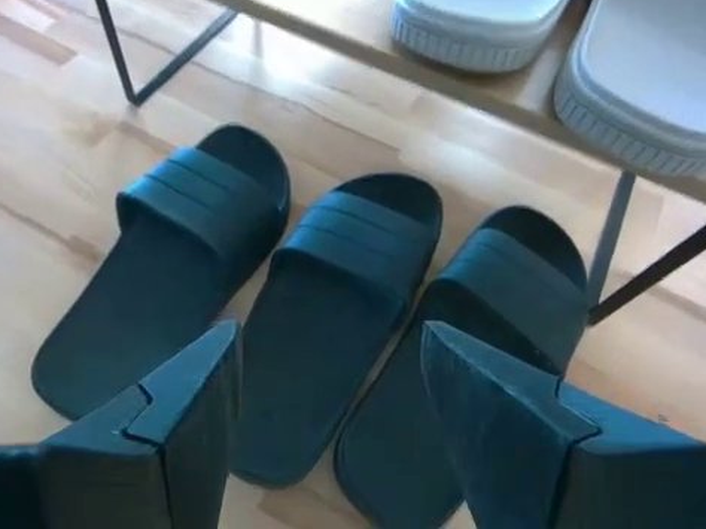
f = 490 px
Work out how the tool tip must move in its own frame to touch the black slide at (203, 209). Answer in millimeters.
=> left 71, down 22 and forward 202
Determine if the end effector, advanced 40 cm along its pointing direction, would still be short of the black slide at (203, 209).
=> No
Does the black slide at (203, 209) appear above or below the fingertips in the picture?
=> Above
